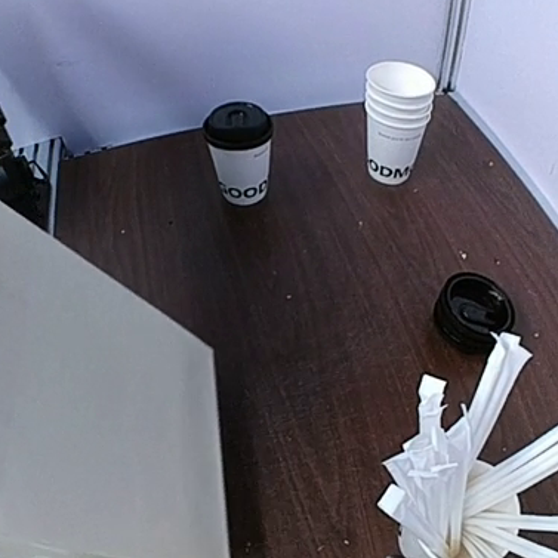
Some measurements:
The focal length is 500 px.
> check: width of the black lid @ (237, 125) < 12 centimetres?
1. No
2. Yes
2
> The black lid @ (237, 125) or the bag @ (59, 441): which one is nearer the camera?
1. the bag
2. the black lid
1
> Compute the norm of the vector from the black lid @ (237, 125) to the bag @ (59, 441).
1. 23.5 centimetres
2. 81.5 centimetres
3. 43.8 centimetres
3
